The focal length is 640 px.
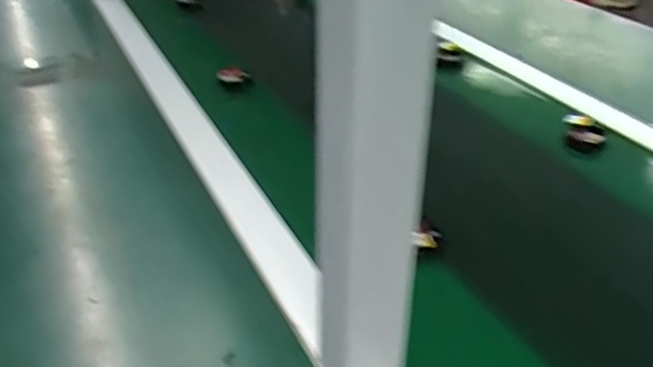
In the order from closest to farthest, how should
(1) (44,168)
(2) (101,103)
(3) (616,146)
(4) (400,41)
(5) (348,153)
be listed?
(4) (400,41)
(5) (348,153)
(1) (44,168)
(3) (616,146)
(2) (101,103)

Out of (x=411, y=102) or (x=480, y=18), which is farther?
(x=480, y=18)

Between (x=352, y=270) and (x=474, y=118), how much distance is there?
31.9 centimetres

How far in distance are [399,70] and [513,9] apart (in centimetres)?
85.6

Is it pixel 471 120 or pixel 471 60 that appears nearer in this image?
pixel 471 120

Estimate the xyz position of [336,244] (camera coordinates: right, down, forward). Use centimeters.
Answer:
(0.6, 3.3, 34.2)

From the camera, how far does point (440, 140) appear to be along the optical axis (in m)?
0.593

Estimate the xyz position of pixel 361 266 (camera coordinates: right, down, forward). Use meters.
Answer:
(0.018, 0.043, 0.332)

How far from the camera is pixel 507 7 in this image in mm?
1062

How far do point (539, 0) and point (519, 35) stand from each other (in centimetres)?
6.3

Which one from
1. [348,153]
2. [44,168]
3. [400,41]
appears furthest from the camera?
[44,168]

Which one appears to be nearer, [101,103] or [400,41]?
[400,41]

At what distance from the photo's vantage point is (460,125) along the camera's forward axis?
0.601 meters

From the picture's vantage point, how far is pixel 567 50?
992mm

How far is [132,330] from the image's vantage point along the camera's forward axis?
0.721 m

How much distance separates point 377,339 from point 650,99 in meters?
0.711

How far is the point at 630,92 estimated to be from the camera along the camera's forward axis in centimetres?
92.2

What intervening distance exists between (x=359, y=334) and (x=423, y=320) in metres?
0.128

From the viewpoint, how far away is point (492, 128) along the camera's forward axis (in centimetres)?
62.0

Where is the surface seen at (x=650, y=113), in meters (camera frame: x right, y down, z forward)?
(0.454, -0.098, 0.901)

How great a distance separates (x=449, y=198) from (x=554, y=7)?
546 millimetres

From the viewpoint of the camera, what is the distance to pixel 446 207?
63.4 centimetres

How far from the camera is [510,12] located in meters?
1.055
